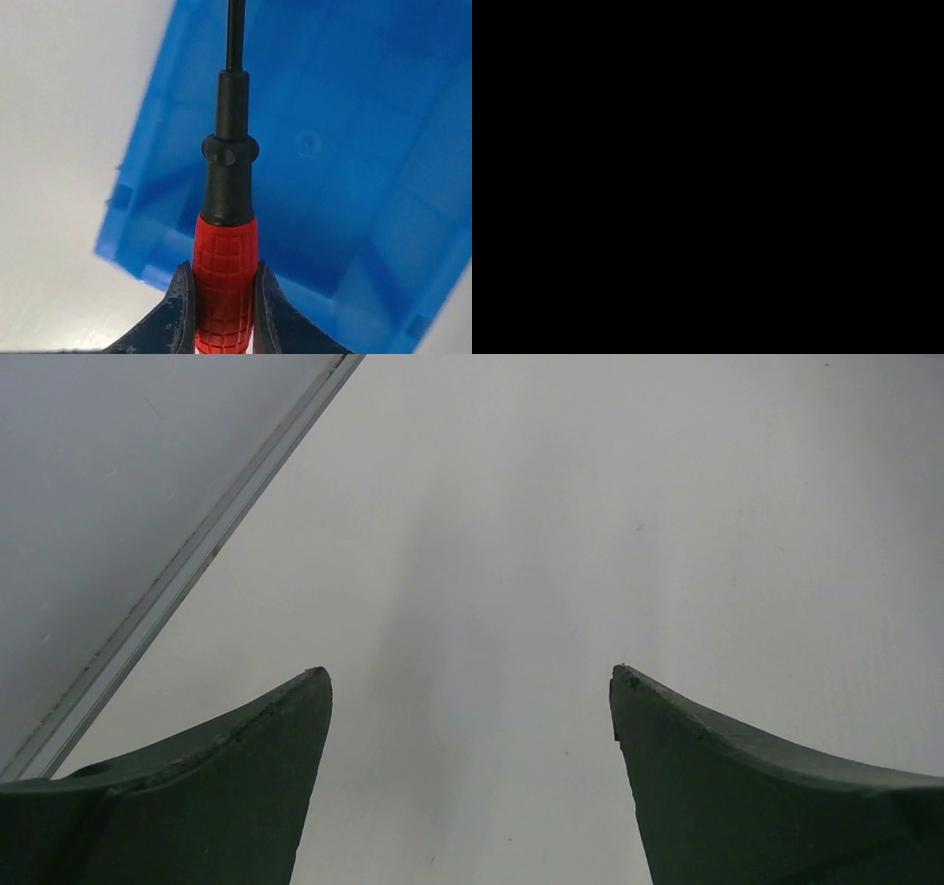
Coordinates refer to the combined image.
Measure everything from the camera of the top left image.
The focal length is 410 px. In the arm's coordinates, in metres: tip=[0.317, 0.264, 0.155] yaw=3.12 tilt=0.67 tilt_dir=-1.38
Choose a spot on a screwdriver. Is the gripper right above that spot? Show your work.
Screwdriver: at (226, 275)
Going straight down, the gripper lands at: (228, 273)
Offset right in the picture ≈ 0.003 m
Offset up in the picture ≈ 0.005 m
Picture right, in the arm's axes = (cos(yaw), sin(yaw)) = (cos(3.12), sin(3.12)) = (-1.000, 0.022)
Picture up, in the arm's axes = (-sin(yaw), cos(yaw)) = (-0.022, -1.000)
Move = offset right · picture right + offset up · picture up = 0.003 · (-1.000, 0.022) + 0.005 · (-0.022, -1.000) = (-0.003, -0.005) m
New position = tip + move = (0.317, 0.264) + (-0.003, -0.005) = (0.314, 0.259) m
Length of the move = √((-0.003)² + (-0.005)²) = 0.006 m
Lined up (within 0.02 m)? 0.006 < 0.02, so yes
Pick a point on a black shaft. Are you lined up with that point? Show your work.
Black shaft: at (234, 38)
Going straight down, the gripper lands at: (228, 273)
Offset right in the picture ≈ 0.005 m
Offset up in the picture ≈ 0.075 m
Picture right, in the arm's axes = (cos(yaw), sin(yaw)) = (cos(3.12), sin(3.12)) = (-1.000, 0.022)
Picture up, in the arm's axes = (-sin(yaw), cos(yaw)) = (-0.022, -1.000)
Move = offset right · picture right + offset up · picture up = 0.005 · (-1.000, 0.022) + 0.075 · (-0.022, -1.000) = (-0.007, -0.075) m
New position = tip + move = (0.317, 0.264) + (-0.007, -0.075) = (0.310, 0.189) m
Length of the move = √((-0.007)² + (-0.075)²) = 0.075 m
Lined up (within 0.02 m)? 0.075 ≥ 0.02, so no
